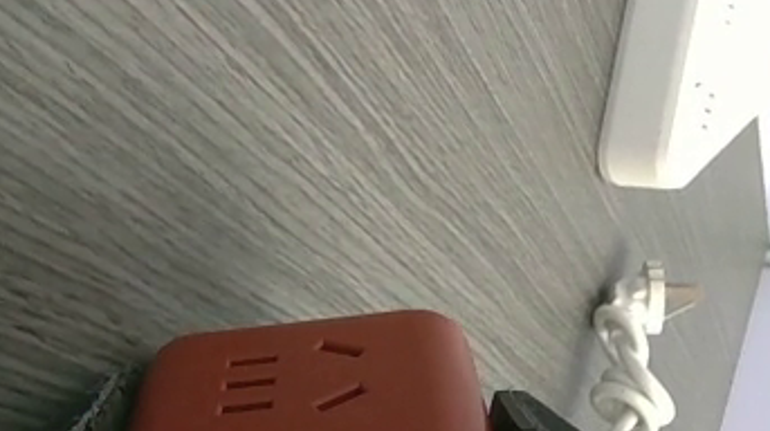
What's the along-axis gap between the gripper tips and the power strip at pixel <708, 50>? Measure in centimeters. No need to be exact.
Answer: 20 centimeters.
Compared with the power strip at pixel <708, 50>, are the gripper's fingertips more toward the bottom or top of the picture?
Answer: Bottom.
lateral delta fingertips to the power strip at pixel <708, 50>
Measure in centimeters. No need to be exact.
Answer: 15 centimeters right.
